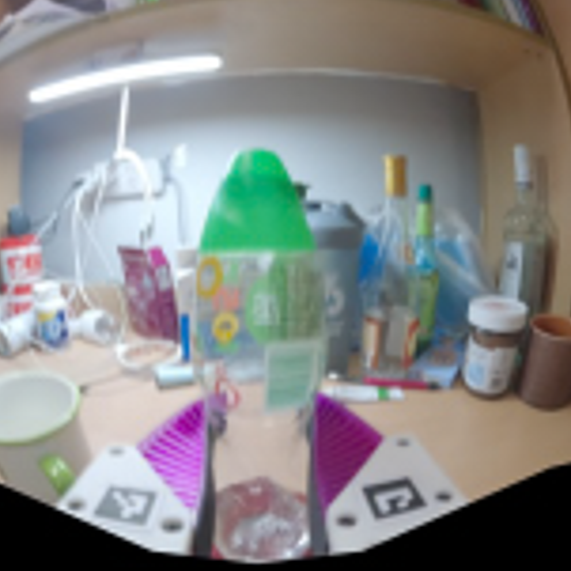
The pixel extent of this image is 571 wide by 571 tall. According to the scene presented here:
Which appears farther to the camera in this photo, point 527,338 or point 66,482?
point 527,338

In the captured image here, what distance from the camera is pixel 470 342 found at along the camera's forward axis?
1.144 ft

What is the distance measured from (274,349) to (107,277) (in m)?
0.68

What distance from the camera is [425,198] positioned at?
418 millimetres

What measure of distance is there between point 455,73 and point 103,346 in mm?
751

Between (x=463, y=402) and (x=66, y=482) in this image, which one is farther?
(x=463, y=402)

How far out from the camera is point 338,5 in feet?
0.87

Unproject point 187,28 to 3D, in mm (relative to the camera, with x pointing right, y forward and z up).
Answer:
(-114, 300, 314)

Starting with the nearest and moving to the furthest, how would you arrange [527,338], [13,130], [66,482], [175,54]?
[66,482]
[527,338]
[175,54]
[13,130]

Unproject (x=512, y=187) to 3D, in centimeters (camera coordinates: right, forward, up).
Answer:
(40.1, 45.5, 16.0)

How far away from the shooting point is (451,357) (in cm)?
42.0

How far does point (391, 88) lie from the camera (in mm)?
584

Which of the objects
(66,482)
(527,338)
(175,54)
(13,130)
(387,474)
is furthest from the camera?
(13,130)

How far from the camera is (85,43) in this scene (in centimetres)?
27.3

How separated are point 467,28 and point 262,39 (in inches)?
10.98

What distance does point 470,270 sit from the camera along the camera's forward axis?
435mm

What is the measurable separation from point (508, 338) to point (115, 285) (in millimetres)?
632

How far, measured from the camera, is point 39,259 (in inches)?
20.48

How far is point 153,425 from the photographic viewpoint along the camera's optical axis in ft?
0.97

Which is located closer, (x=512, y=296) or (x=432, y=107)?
(x=512, y=296)

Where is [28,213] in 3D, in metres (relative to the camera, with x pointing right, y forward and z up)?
(-0.655, 0.643, 0.174)

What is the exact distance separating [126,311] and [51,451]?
42.8 cm

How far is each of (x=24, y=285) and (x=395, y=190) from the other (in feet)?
2.12
